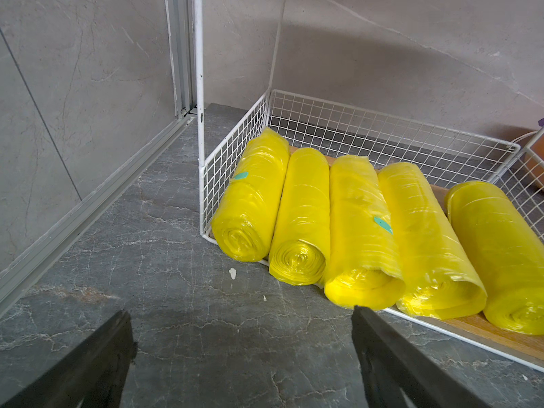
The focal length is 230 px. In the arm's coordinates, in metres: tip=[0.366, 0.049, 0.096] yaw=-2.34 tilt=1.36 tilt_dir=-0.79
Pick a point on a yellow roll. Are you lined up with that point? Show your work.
Yellow roll: pixel (444, 292)
Going straight down, the gripper lands at: (231, 384)
Offset right in the image ≈ 0.153 m
Offset up in the image ≈ 0.046 m
Image right, in the arm's axes = (cos(yaw), sin(yaw)) = (cos(-2.34), sin(-2.34)) = (-0.696, -0.718)
Image up, in the arm's axes = (-sin(yaw), cos(yaw)) = (0.718, -0.696)
Move = offset right × image right + offset up × image up = 0.153 × (-0.696, -0.718) + 0.046 × (0.718, -0.696) = (-0.073, -0.142) m
Target = tip + move = (0.366, 0.049) + (-0.073, -0.142) = (0.293, -0.093) m
Length of the move = √((-0.073)² + (-0.142)²) = 0.160 m
Lined up (within 0.02 m)? 0.160 ≥ 0.02, so no
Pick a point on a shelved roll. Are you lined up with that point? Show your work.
Shelved roll: pixel (247, 211)
Going straight down, the gripper lands at: (231, 384)
Offset right in the image ≈ 0.005 m
Offset up in the image ≈ 0.087 m
Image right, in the arm's axes = (cos(yaw), sin(yaw)) = (cos(-2.34), sin(-2.34)) = (-0.696, -0.718)
Image up, in the arm's axes = (-sin(yaw), cos(yaw)) = (0.718, -0.696)
Move = offset right × image right + offset up × image up = 0.005 × (-0.696, -0.718) + 0.087 × (0.718, -0.696) = (0.059, -0.064) m
Target = tip + move = (0.366, 0.049) + (0.059, -0.064) = (0.425, -0.015) m
Length of the move = √(0.059² + (-0.064)²) = 0.087 m
Lined up (within 0.02 m)? 0.087 ≥ 0.02, so no
